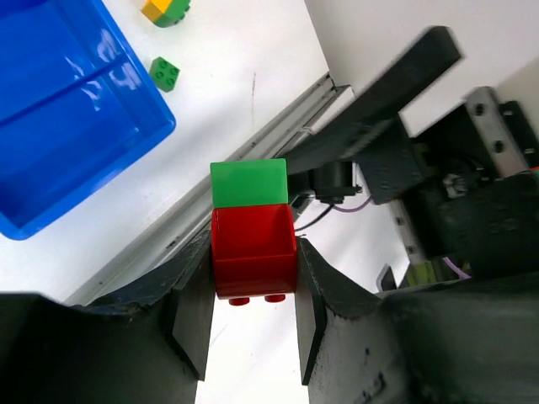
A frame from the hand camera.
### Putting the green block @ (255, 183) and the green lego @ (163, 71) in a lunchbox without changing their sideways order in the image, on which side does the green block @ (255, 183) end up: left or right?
right

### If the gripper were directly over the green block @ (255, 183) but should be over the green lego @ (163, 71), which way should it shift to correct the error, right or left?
left

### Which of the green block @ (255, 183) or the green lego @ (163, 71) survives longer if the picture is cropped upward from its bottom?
the green lego

